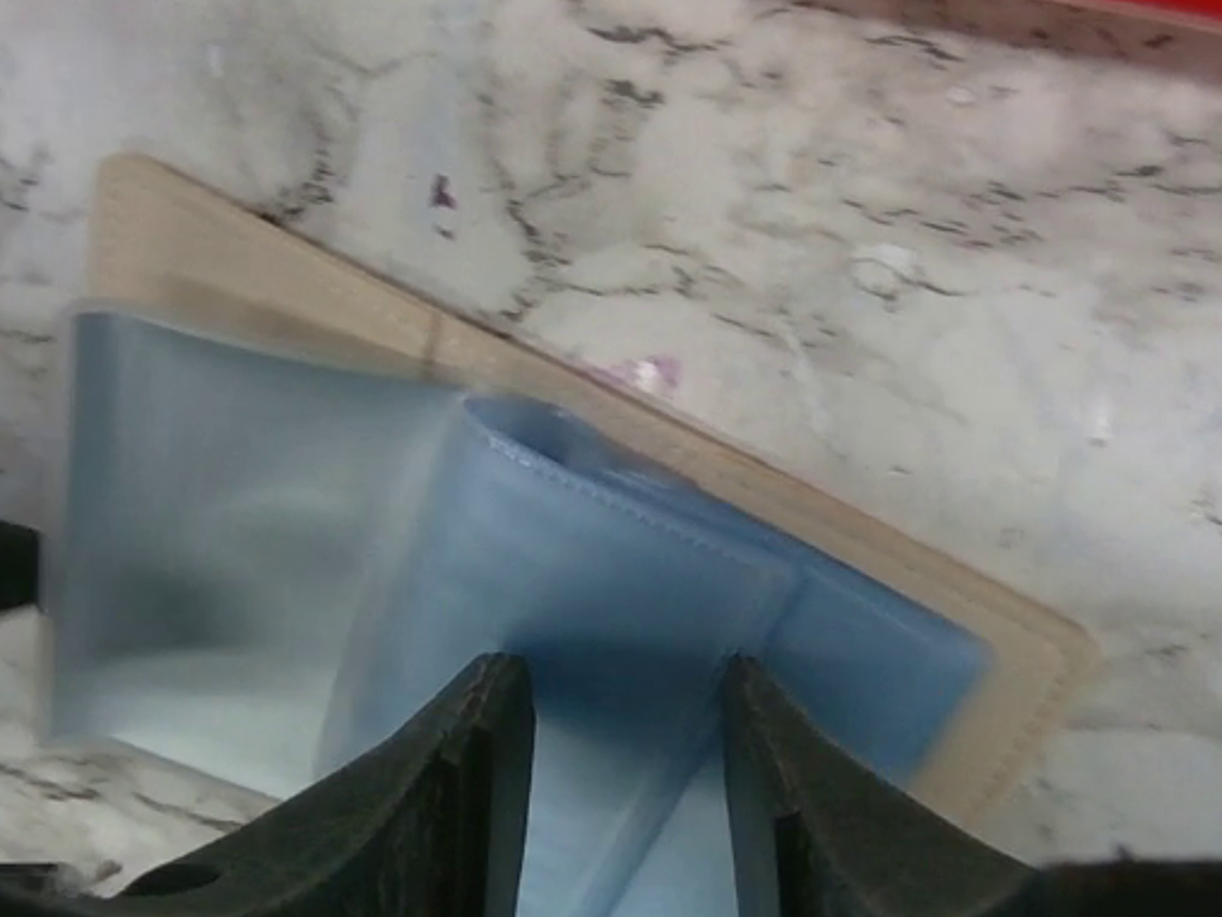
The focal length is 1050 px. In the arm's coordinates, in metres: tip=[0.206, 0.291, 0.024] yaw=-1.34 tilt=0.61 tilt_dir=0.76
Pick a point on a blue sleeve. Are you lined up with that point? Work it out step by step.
Blue sleeve: at (645, 569)
Going straight down, the gripper lands at: (623, 679)
Offset right in the image ≈ 0.004 m
Offset up in the image ≈ 0.018 m
Image right, in the arm's axes = (cos(yaw), sin(yaw)) = (cos(-1.34), sin(-1.34)) = (0.229, -0.973)
Image up, in the arm's axes = (-sin(yaw), cos(yaw)) = (0.973, 0.229)
Move = offset right × image right + offset up × image up = 0.004 × (0.229, -0.973) + 0.018 × (0.973, 0.229) = (0.018, 0.000) m
Goal = tip + move = (0.206, 0.291) + (0.018, 0.000) = (0.224, 0.291) m
Length of the move = √(0.018² + 0.000²) = 0.018 m
Lined up (within 0.02 m)? 0.018 < 0.02, so yes
